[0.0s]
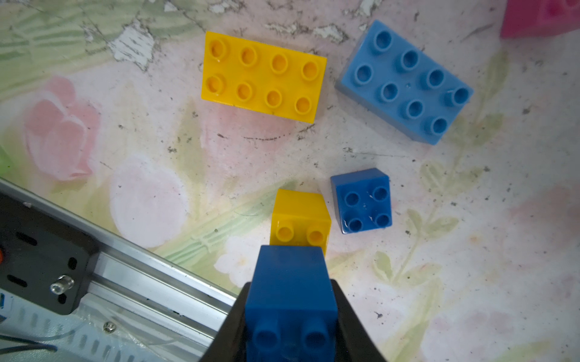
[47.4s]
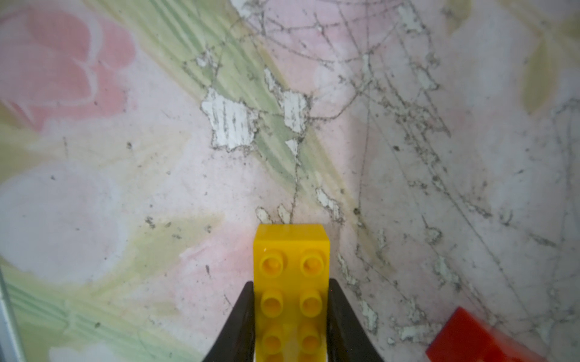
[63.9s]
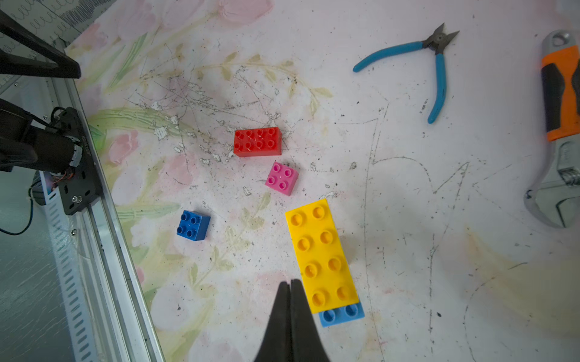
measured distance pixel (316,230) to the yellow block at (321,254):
1.5 cm
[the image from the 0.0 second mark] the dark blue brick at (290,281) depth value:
8.2 cm
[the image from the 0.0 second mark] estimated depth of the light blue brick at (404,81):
10.7 cm
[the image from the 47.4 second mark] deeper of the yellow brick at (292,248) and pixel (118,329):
pixel (118,329)
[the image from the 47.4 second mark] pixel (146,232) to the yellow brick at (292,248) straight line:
7.5 cm
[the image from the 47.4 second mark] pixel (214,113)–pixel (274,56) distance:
3.6 cm
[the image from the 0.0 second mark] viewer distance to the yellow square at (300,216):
10.8 cm
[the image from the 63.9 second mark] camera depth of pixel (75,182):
34.9 cm
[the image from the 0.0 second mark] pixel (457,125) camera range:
12.9 cm
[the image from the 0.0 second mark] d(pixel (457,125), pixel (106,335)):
31.7 cm
